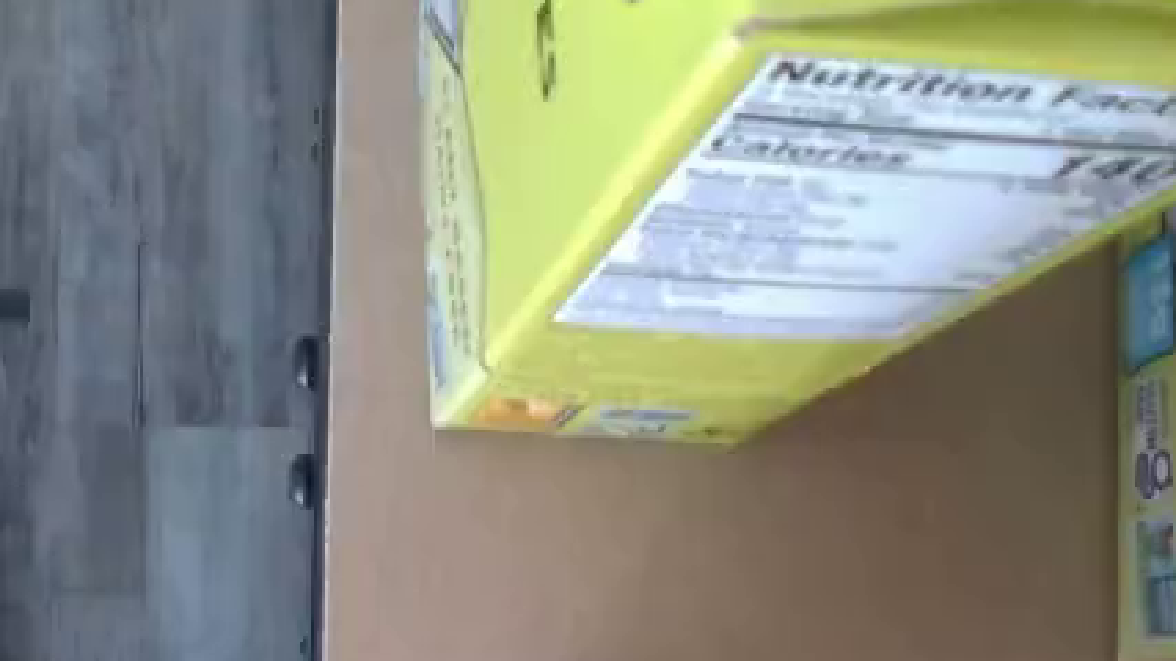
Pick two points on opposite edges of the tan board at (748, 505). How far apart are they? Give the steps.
Actual size ≈ 12.4 cm
Edge pixels: (329, 497), (1111, 513)
Size in pixels = √((1111 - 329)² + (513 - 497)²) = 782 px
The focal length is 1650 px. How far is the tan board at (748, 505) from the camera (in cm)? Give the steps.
Depth = focal length · actual size / size in pixels = 1650 · 12.4 / 782 = 26.2 cm
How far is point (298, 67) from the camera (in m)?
1.004
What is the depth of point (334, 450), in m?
0.258
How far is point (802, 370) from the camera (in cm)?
20.8
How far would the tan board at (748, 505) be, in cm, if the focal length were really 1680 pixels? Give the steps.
Depth = focal length · actual size / size in pixels = 1680 · 12.4 / 782 = 26.6 cm
